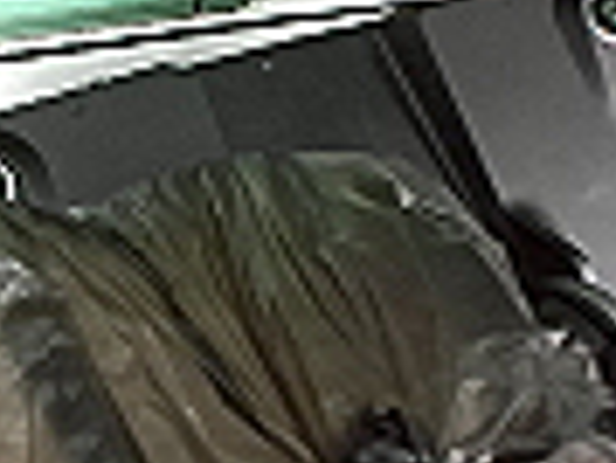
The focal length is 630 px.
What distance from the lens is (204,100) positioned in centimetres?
46.3

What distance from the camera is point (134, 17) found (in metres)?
0.741

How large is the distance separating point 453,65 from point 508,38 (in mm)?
62

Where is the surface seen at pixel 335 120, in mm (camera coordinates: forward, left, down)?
(514, -22, -90)

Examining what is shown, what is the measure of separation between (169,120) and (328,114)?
0.439 ft

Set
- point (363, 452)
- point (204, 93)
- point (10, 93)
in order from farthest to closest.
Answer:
1. point (10, 93)
2. point (204, 93)
3. point (363, 452)

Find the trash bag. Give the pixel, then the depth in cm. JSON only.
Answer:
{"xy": [238, 279], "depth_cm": 15.6}

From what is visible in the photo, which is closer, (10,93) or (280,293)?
(280,293)

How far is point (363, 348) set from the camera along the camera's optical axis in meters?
0.143

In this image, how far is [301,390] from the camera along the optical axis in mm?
137

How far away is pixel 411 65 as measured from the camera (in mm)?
539

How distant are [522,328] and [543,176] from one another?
42.1 centimetres

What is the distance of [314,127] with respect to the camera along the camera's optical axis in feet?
1.657

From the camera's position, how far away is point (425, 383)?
0.137 m

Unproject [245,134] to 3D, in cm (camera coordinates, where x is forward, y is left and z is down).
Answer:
(47.6, 4.8, -7.4)

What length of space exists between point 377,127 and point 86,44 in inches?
16.12

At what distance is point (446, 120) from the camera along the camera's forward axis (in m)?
0.532

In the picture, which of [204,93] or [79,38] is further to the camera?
[79,38]
